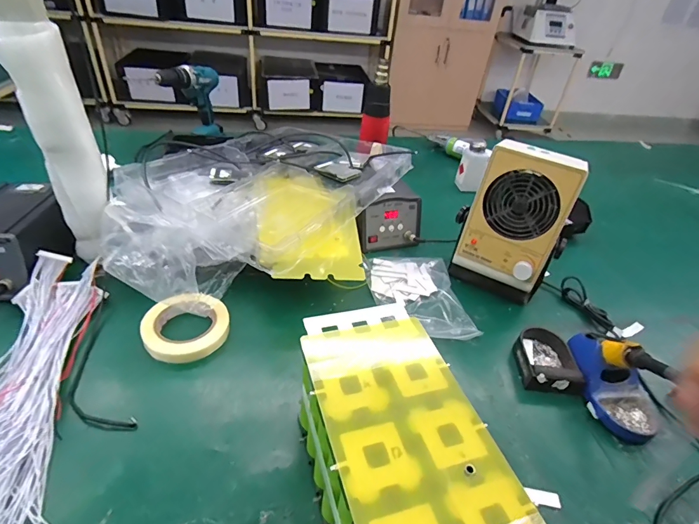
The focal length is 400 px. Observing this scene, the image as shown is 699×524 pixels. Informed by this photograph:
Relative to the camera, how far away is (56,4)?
208.8 cm

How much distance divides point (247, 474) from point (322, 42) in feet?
8.569

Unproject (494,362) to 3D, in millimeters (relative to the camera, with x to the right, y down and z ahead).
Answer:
(214, 148, 583)

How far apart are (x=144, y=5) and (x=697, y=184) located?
262.7cm

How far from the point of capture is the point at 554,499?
0.442 meters

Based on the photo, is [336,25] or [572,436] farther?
[336,25]

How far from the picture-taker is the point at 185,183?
0.703 metres

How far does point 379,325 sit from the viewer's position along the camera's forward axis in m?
0.437

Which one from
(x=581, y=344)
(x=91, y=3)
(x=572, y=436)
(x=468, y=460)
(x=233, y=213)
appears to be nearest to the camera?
(x=468, y=460)

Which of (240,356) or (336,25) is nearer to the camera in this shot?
(240,356)

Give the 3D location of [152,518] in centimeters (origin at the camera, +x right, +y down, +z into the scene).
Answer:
(-19.6, 25.6, 39.6)

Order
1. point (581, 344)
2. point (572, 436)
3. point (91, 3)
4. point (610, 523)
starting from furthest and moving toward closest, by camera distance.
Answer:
point (91, 3)
point (581, 344)
point (572, 436)
point (610, 523)

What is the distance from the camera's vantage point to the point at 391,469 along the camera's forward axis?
31.7 centimetres

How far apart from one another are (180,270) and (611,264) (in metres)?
0.855

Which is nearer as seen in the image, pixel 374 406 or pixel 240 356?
pixel 374 406

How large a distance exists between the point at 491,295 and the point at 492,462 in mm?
412

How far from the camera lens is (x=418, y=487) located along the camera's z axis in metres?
0.308

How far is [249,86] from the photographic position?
8.332ft

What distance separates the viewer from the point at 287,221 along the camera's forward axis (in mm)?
640

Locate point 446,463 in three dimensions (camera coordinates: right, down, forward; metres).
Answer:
(0.080, 0.165, 0.325)

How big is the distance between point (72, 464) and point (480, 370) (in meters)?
0.507

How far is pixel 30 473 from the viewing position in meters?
0.408

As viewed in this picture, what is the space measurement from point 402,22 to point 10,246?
2.422 m
